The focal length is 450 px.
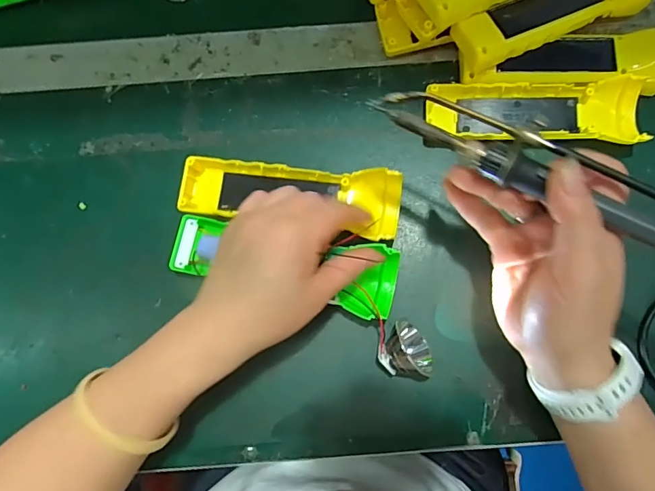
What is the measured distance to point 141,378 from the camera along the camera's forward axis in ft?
0.863

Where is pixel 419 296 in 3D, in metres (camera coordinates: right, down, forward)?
(0.071, 0.039, 0.337)

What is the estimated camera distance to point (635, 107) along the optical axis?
1.097 feet

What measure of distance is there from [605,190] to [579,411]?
122 millimetres

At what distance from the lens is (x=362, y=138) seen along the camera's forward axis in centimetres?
35.9

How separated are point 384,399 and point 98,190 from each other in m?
0.275

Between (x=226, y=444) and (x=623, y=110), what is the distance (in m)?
0.392

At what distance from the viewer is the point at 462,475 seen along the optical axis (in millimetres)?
429

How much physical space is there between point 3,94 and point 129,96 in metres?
0.103

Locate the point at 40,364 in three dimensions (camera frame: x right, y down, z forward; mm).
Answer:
(-213, 89, 358)

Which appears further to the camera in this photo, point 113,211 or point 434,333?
point 113,211

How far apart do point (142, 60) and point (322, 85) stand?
0.150m

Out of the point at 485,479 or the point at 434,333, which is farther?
the point at 485,479

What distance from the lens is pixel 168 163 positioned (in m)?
0.370

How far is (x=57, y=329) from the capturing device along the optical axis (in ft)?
1.183

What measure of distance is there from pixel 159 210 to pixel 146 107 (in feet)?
0.292

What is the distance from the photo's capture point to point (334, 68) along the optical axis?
0.368m

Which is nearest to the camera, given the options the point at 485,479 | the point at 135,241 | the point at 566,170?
the point at 566,170

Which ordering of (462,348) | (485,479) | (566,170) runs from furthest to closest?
(485,479)
(462,348)
(566,170)

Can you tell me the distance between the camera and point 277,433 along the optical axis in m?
0.330

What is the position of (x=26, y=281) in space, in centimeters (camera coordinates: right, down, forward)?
(-22.8, 2.8, 36.6)

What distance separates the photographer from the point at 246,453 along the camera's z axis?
1.086ft

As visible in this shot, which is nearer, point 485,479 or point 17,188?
point 17,188
